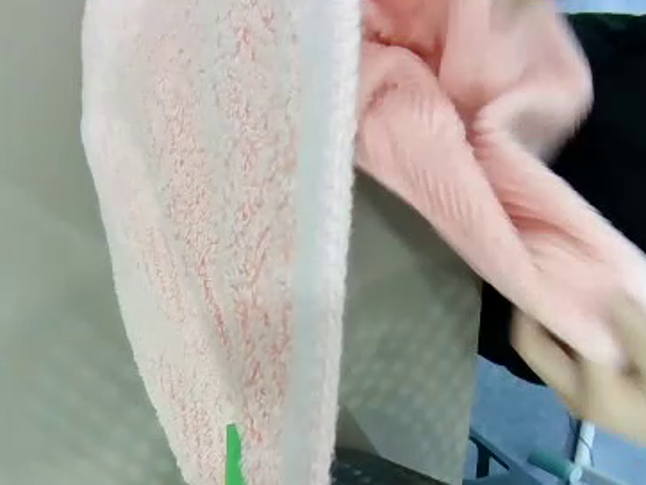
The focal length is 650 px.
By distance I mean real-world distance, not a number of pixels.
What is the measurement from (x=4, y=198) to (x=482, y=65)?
0.37 meters

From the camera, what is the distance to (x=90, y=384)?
18.72 inches

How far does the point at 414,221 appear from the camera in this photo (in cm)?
58.7

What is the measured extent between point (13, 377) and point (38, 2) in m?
0.29

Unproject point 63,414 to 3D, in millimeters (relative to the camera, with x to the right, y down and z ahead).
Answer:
(-203, 135, 468)

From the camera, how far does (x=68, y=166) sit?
0.46 meters

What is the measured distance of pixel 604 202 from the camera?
499 mm

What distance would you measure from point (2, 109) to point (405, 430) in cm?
45.5

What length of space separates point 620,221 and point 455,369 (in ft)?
0.73

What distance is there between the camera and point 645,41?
48.1cm

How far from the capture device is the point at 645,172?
1.520ft

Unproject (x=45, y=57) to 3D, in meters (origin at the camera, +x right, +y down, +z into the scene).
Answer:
(-0.208, -0.146, 0.451)

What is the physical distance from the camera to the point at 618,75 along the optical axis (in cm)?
49.8

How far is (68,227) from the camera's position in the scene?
46.5 cm

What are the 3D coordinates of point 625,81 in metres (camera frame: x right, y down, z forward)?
(0.253, -0.137, 0.490)

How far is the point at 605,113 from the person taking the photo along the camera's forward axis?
50.2cm
